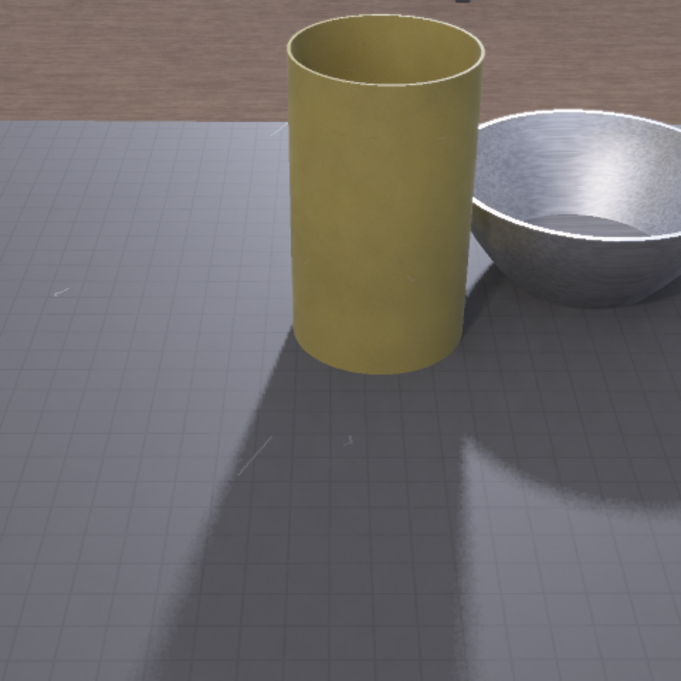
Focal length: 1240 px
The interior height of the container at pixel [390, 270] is 4.2 in.
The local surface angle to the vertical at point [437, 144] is 0 deg.
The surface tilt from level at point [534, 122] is 78 deg.
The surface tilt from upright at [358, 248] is 0 deg.
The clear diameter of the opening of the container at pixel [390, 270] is 2.5 in.
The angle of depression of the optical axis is 34 deg.
